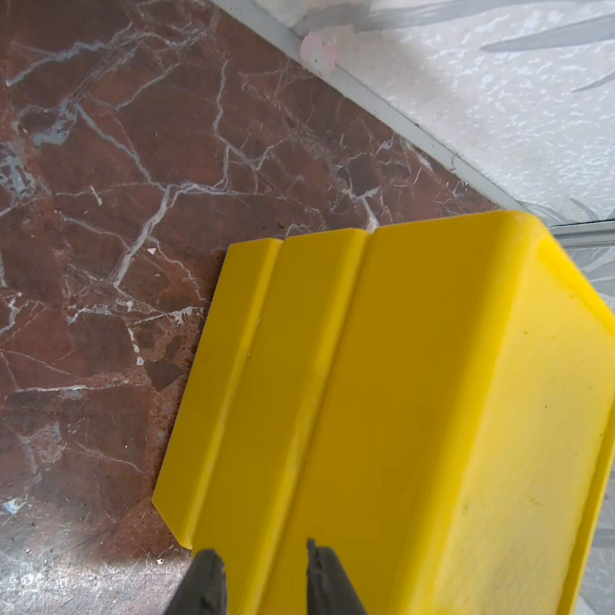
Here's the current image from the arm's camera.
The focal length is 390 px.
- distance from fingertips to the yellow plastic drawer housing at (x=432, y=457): 7.4 cm
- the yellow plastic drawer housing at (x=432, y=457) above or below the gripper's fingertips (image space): above
